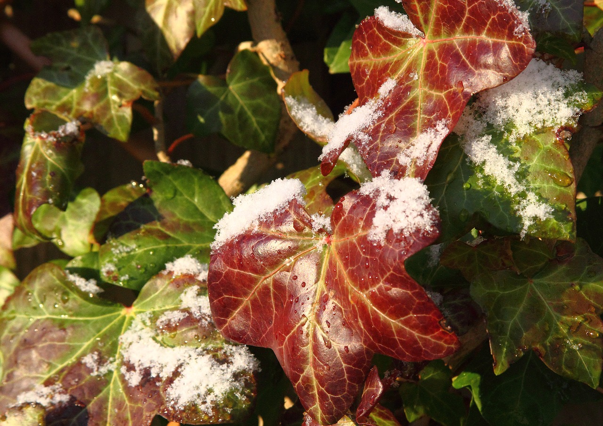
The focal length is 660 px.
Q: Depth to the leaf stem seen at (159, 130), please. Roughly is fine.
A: 164 millimetres
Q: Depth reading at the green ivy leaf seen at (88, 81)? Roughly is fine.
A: 158 millimetres
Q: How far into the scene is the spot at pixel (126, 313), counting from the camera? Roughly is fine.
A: 137 millimetres
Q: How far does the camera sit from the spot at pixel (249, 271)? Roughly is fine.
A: 111 millimetres
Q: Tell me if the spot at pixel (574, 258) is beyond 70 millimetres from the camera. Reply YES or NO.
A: YES
